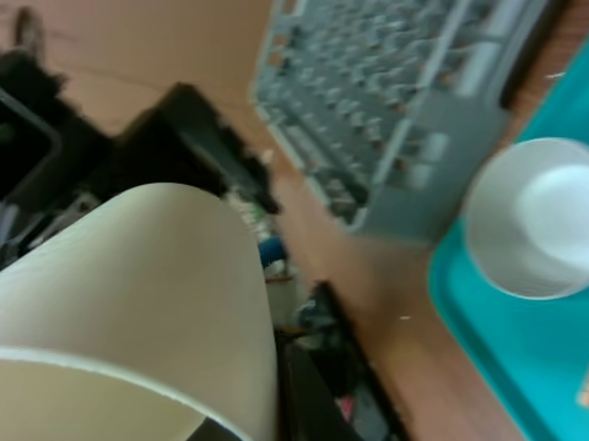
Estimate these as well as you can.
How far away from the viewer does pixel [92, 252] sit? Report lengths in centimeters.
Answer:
Looks like 6.6 cm.
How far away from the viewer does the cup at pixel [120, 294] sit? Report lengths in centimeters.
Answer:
Looks like 5.8 cm.
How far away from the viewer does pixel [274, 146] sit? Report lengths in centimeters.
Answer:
Looks like 91.1 cm.
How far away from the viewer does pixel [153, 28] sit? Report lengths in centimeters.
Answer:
Looks like 82.5 cm.
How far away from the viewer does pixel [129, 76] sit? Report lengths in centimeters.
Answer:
Looks like 85.0 cm.
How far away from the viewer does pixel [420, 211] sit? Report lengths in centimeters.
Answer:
Looks like 42.3 cm.
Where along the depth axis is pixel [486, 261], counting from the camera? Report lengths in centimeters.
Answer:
Roughly 33.6 cm from the viewpoint.
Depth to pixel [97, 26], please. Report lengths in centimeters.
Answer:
The camera is 79.7 cm from pixel [97, 26].
